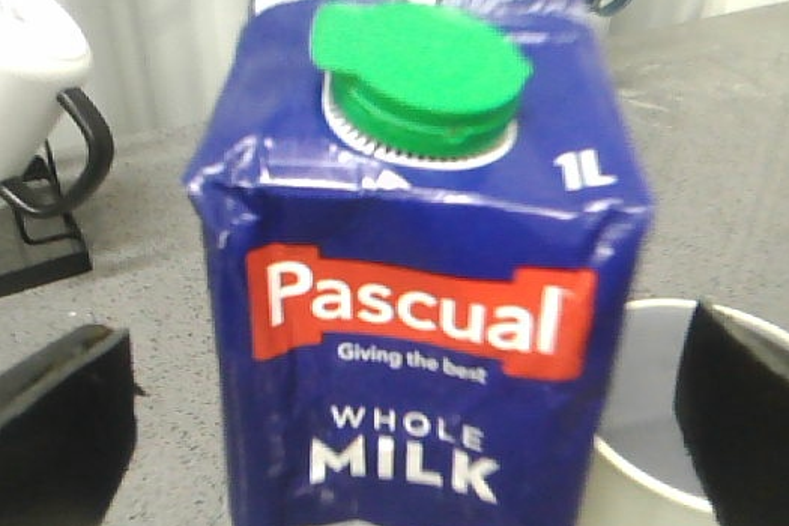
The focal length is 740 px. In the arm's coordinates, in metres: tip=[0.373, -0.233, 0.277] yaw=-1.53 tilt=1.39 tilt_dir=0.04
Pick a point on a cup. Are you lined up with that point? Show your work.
Cup: at (8, 54)
Spot straight below the gripper: (405, 415)
Error right in the picture ≈ -0.165 m
Error up in the picture ≈ 0.220 m
Picture right, in the arm's axes = (cos(yaw), sin(yaw)) = (cos(-1.53), sin(-1.53)) = (0.041, -0.999)
Picture up, in the arm's axes = (-sin(yaw), cos(yaw)) = (0.999, 0.041)
Move = error right × picture right + error up × picture up = -0.165 × (0.041, -0.999) + 0.220 × (0.999, 0.041) = (0.213, 0.174) m
Target = tip + move = (0.373, -0.233) + (0.213, 0.174) = (0.586, -0.059) m
Length of the move = √(0.213² + 0.174²) = 0.275 m
Lined up (within 0.02 m)? 0.275 ≥ 0.02, so no
